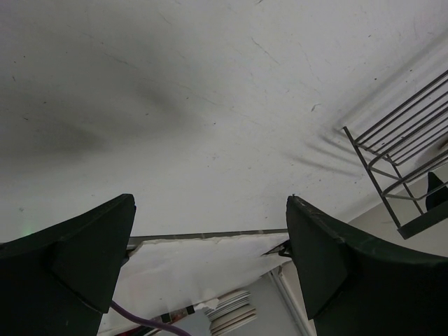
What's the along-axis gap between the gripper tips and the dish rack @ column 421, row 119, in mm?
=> roughly 190 mm
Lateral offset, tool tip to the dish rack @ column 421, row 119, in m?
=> right 0.261 m
